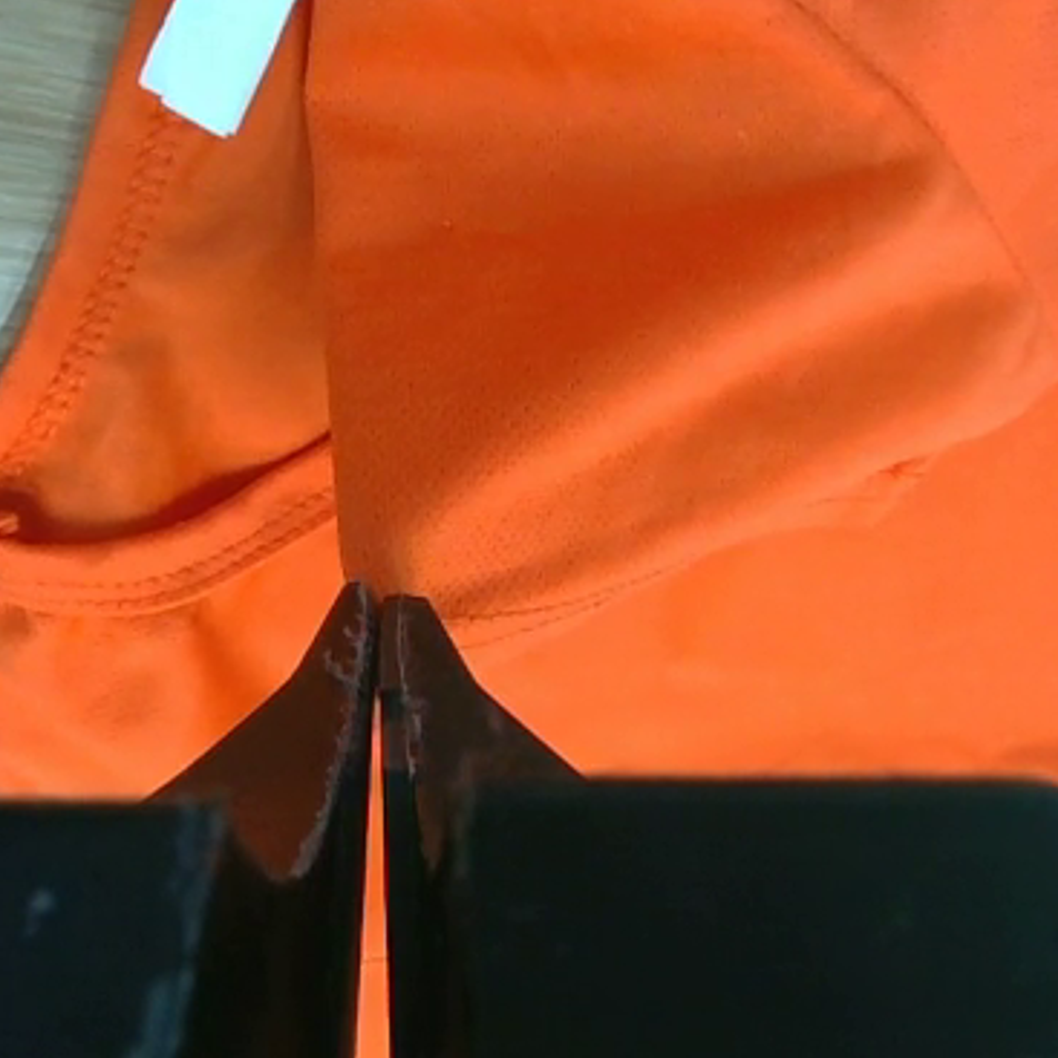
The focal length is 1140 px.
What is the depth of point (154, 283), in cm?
18.2
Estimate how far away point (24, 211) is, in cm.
16.9
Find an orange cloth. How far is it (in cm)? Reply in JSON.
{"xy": [768, 191], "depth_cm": 20.5}
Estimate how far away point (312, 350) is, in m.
0.20
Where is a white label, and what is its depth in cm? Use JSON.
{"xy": [217, 38], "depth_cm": 16.3}
